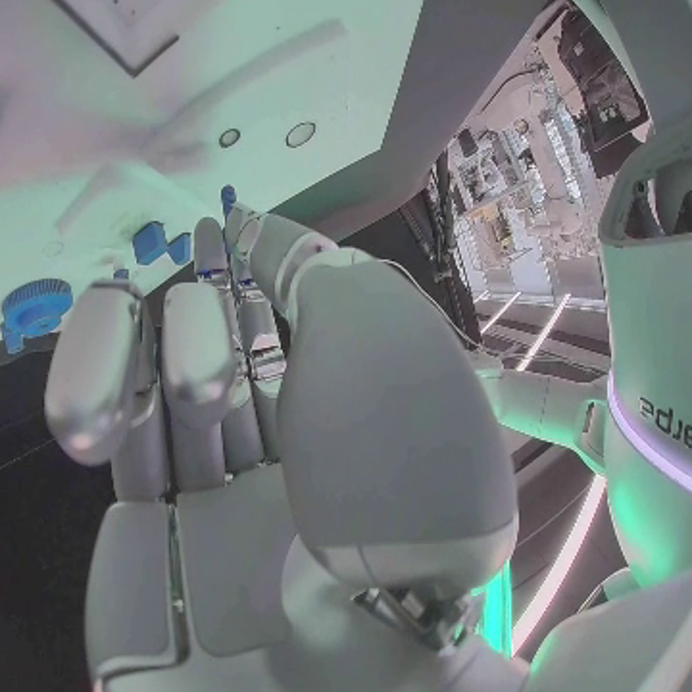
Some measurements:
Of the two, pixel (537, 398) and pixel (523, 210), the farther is pixel (523, 210).
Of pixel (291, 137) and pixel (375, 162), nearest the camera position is pixel (291, 137).
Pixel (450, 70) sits 15.6 centimetres from the camera.
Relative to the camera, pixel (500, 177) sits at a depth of 263.2 centimetres.
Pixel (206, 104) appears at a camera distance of 8.5 centimetres.
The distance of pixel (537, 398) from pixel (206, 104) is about 51.1 centimetres.
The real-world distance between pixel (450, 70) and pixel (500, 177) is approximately 339.6 centimetres.
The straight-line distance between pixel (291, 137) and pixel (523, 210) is 357.5 centimetres.
